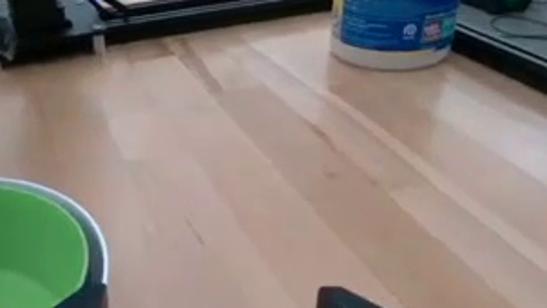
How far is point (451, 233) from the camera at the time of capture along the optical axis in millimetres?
350

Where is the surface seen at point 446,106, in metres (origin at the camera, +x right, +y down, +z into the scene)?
(0.131, -0.036, 0.497)

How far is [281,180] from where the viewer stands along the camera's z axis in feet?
1.286

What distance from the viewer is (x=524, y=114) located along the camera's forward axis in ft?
1.594

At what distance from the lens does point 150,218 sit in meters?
0.349

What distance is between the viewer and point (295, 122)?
467mm

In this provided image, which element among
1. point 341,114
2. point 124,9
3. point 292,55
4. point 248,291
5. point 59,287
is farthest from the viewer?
point 124,9

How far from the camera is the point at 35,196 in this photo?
0.258 metres

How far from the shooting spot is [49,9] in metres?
0.581

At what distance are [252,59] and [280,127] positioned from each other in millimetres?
145

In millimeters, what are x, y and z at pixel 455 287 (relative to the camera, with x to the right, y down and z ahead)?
(89, 67, 310)

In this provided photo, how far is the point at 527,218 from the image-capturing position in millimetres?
366

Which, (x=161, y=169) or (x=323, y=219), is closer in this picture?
(x=323, y=219)

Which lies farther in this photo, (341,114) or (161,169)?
(341,114)

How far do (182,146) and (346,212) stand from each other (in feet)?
0.444

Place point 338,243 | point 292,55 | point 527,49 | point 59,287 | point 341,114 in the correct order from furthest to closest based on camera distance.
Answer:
point 292,55, point 527,49, point 341,114, point 338,243, point 59,287

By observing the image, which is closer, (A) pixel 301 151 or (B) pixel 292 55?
(A) pixel 301 151

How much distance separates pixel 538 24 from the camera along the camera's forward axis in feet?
11.348

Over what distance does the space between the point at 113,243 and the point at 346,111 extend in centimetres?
23.2

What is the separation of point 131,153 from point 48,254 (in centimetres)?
16.1

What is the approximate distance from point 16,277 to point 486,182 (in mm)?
290

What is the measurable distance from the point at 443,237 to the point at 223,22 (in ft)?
1.332

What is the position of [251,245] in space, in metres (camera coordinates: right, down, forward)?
(-0.013, 0.051, 0.330)
